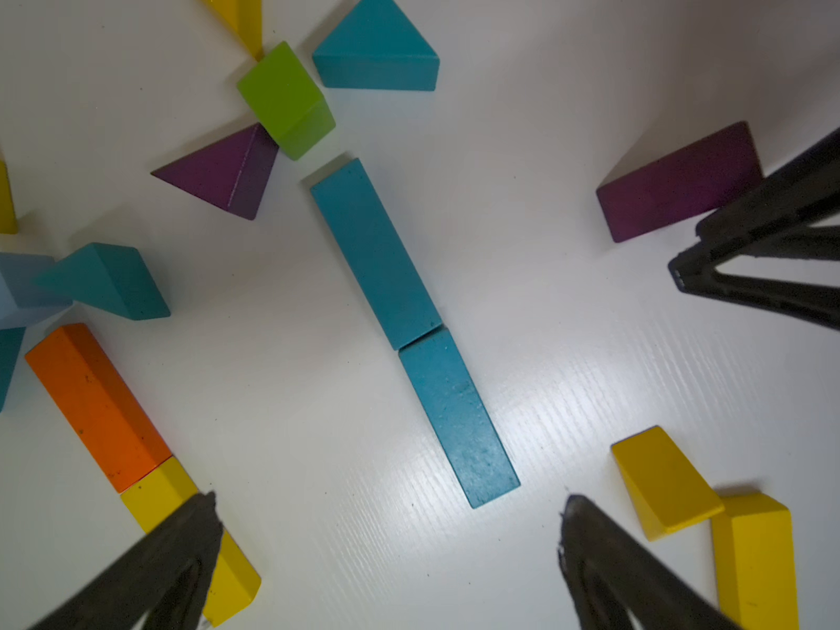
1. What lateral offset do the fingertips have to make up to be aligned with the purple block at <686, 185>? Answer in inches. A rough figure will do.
Should be 5in to the right.
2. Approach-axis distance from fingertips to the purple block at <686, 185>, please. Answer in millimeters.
Roughly 106mm ahead of the tips.
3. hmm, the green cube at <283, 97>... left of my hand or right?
The green cube at <283, 97>? left.
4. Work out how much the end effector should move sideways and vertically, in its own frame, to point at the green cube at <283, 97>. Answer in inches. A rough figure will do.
The gripper should go 2in to the left and 4in up.
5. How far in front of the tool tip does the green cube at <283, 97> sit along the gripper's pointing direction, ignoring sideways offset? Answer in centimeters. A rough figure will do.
The green cube at <283, 97>: 12cm.
